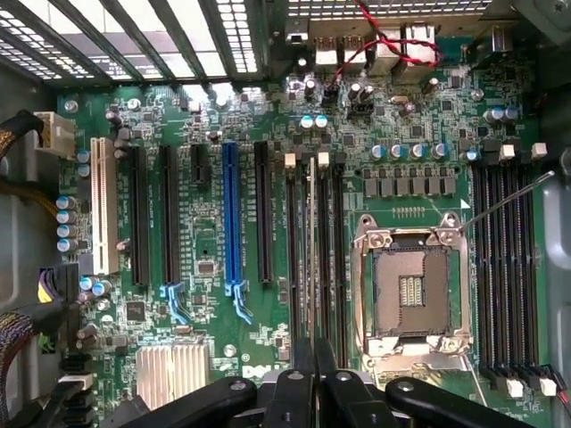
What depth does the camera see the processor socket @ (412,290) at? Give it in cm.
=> Approximately 23.4 cm
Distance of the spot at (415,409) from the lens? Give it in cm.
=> Approximately 8.6 cm
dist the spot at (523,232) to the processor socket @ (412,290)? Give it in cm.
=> Approximately 8.3 cm
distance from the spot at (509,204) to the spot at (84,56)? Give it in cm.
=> Approximately 27.5 cm
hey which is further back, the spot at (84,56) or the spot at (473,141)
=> The spot at (473,141)
